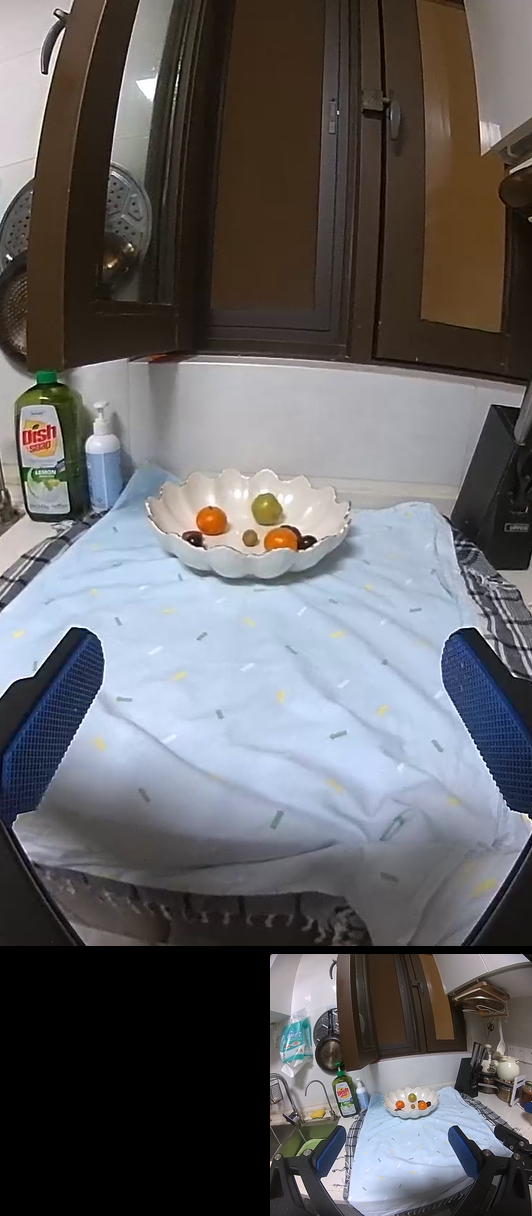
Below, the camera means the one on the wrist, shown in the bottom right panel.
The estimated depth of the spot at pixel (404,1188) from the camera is 9.2 inches.
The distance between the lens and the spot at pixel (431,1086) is 31.5 inches.
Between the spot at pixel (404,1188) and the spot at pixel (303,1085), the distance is 31.2 inches.
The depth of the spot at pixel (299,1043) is 19.3 inches.
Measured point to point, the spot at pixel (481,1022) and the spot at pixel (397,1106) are 33.3 inches apart.
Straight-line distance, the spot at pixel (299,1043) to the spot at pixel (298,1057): 3.2 inches.
